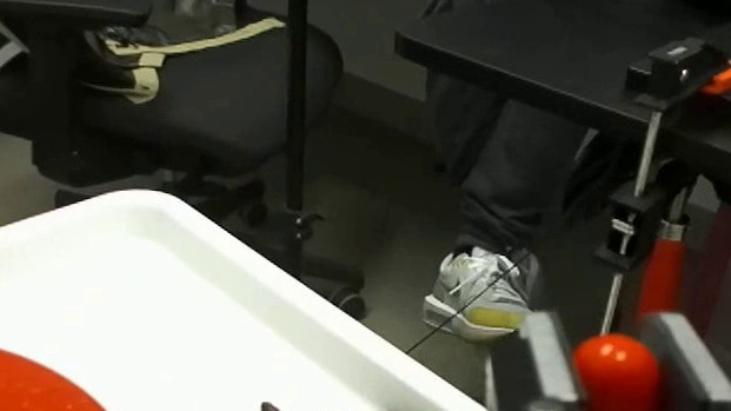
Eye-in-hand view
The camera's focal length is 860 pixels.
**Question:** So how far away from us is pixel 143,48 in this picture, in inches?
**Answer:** Depth: 53.5 in.

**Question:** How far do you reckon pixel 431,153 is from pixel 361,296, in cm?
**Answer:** Roughly 69.0 cm in a straight line.

